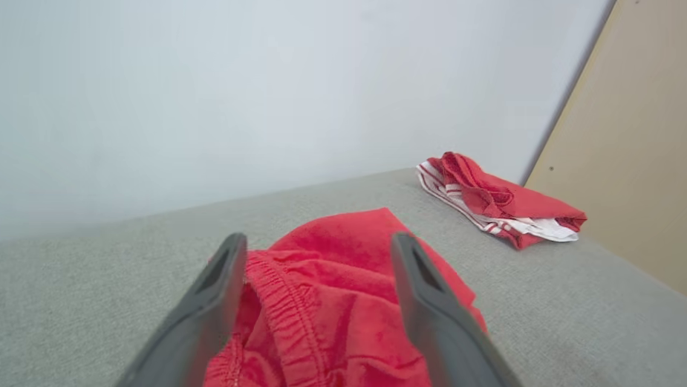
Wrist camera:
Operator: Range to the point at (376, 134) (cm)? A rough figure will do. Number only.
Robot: 66
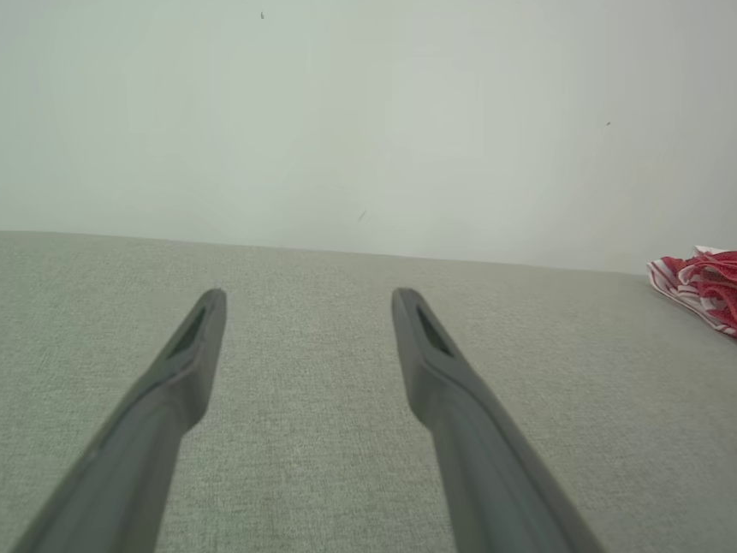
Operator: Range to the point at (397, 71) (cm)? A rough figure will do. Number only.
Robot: 55
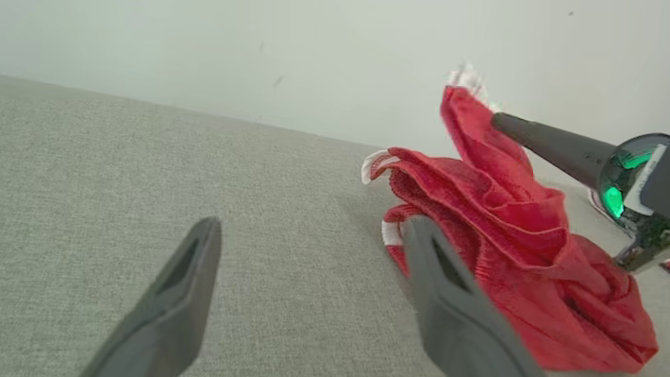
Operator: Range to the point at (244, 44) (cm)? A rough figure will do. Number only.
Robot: 52
